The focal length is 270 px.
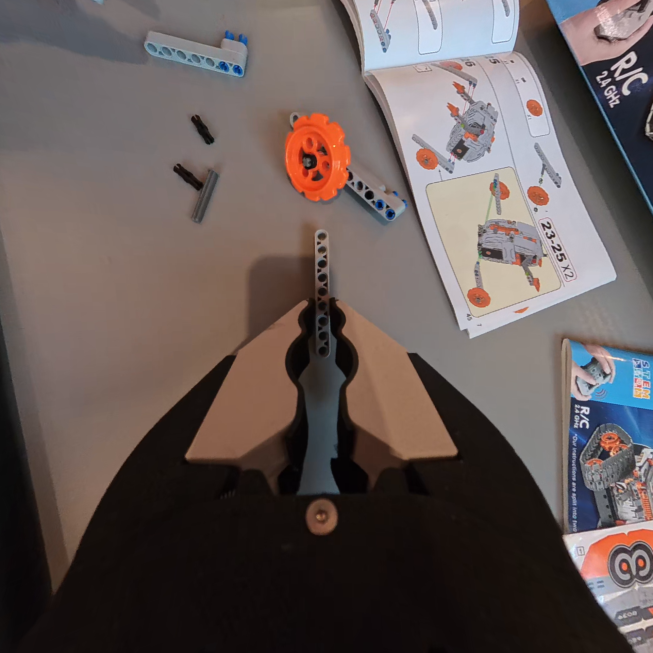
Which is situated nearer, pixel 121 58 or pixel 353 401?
pixel 353 401

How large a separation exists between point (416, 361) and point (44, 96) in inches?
9.26

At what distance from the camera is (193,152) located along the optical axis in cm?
15.7

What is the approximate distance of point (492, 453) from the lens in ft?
0.212

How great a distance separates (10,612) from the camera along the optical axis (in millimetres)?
106

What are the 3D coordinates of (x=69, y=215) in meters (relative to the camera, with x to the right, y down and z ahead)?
(-0.133, -0.057, 0.142)

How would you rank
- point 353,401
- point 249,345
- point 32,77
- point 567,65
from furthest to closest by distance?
point 567,65 > point 32,77 > point 249,345 > point 353,401

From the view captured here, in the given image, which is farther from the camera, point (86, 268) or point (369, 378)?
point (86, 268)

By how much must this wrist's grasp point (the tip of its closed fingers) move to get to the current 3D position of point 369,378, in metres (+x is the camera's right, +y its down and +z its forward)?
(0.015, 0.030, -0.067)

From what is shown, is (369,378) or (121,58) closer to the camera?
(369,378)

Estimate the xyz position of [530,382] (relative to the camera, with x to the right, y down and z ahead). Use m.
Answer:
(0.127, 0.035, 0.170)

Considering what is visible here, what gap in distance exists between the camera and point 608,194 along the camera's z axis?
0.662ft

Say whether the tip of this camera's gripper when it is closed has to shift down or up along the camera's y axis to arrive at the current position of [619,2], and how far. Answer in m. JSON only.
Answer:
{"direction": "up", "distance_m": 0.183}

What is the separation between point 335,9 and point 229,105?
109 millimetres

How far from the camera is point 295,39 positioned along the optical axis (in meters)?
0.179

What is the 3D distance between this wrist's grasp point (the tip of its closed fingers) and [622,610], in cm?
24.2

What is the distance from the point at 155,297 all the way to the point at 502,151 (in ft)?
0.778

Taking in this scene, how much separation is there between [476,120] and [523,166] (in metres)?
0.045

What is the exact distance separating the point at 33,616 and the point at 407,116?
30.5 cm

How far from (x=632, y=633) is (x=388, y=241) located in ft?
0.854

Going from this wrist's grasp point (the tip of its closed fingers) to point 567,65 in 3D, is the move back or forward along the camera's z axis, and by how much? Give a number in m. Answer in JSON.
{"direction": "forward", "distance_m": 0.062}

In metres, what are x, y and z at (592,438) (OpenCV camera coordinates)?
(0.162, 0.068, 0.167)

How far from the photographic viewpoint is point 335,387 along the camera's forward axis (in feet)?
0.495

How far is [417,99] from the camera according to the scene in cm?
17.3

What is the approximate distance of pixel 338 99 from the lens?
0.178 meters

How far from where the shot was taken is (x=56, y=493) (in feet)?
0.405

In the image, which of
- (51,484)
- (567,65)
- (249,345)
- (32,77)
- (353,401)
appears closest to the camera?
(353,401)
